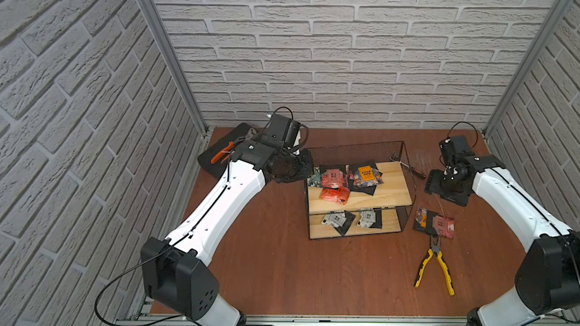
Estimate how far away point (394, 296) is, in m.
0.833
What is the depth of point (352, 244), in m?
0.927
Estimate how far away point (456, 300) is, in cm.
82.5
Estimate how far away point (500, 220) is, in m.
0.979
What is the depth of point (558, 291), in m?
0.459
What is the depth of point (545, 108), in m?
0.949
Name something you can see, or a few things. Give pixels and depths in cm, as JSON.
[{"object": "yellow black pliers", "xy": [435, 240], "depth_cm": 92.3}]
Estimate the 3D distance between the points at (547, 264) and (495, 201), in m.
0.146
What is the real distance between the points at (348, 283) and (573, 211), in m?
0.657
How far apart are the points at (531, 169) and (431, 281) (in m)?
0.521
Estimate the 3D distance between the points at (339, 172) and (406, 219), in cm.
24.2
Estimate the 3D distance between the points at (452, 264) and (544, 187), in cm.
38.8
